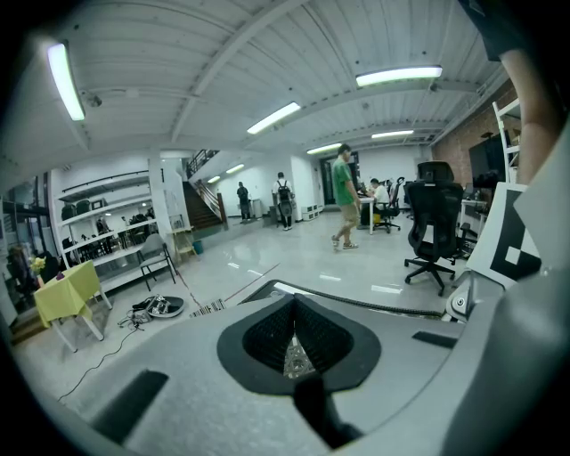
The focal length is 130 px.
Find the depth of the surface at <258, 210>. -> 5.05m
What's the additional depth of the surface at <401, 222> compared with the surface at <281, 116>? -> 1.17m
Relative to the camera, is the surface at <244, 152> farther off than the surface at <310, 178>? Write 1 for yes and 0 for no. -> 0
Can you see whether the surface at <223, 259> or the surface at <242, 149> is farther from the camera? -> The surface at <242, 149>
